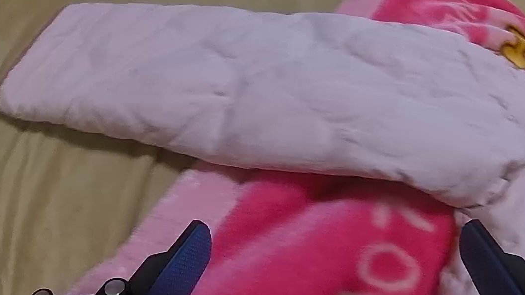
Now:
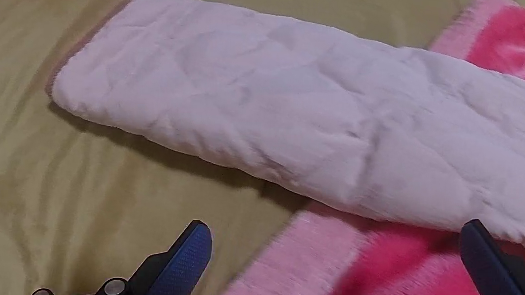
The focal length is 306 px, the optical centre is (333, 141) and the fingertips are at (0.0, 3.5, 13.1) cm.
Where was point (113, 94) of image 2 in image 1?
[40, 94]
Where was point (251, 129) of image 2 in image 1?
[134, 101]
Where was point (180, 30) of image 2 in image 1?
[93, 32]
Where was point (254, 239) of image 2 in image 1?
[148, 199]
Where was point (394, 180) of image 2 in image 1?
[251, 127]
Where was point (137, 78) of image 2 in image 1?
[57, 77]
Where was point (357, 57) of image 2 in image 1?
[241, 28]
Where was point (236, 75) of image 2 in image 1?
[130, 61]
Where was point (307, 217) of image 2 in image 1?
[191, 175]
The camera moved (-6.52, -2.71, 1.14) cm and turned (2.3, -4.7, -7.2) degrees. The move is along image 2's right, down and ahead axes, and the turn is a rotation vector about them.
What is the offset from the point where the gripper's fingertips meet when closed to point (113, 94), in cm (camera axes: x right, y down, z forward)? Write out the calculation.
Same point in image 1: (40, 94)
Lens distortion: too large to triangulate
Depth by eye ≈ 16.4 cm
Right of the camera ≈ -14.7 cm
Down from the camera ≈ -3.1 cm
Offset = (right, down, depth) - fingertips = (-14.7, -3.1, 16.4) - (0.0, 3.5, 13.1) = (-14.7, -6.6, 3.3) cm
Is that point where the fingertips would close? no
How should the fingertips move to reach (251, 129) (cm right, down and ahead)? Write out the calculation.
Same point in image 1: (134, 101)
Lens distortion: too large to triangulate
Depth by eye ≈ 17.0 cm
Right of the camera = (x - centre x) × depth / focal length = (251 - 333) × 17.0 / 306 = -4.6 cm
Down from the camera = (y - centre y) × depth / focal length = (129 - 141) × 17.0 / 306 = -0.7 cm
Offset = (right, down, depth) - fingertips = (-4.6, -0.7, 17.0) - (0.0, 3.5, 13.1) = (-4.6, -4.2, 3.9) cm
Is that point where the fingertips would close? no
